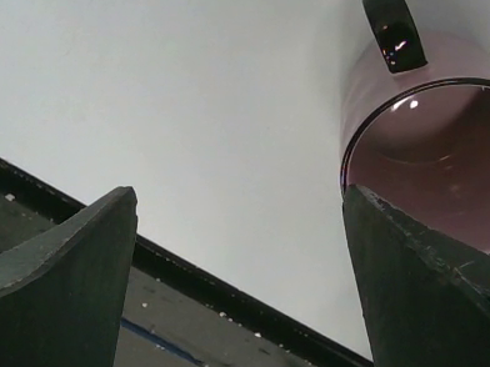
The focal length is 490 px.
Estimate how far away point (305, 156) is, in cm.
30.0
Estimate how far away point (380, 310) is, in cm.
11.1
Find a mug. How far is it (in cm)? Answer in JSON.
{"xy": [450, 139], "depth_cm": 27.4}
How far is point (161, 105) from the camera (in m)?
0.299
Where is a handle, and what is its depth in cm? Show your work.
Position in the image: (391, 23)
Opposite edges: (375, 36), (412, 21)
Apparent size = √((412 − 375)² + (36 − 21)²) = 40 px
Real size ≈ 1.4 cm
Distance from the camera = focal length × real size / apparent size = 490 × 1.4 / 40 = 17.1 cm
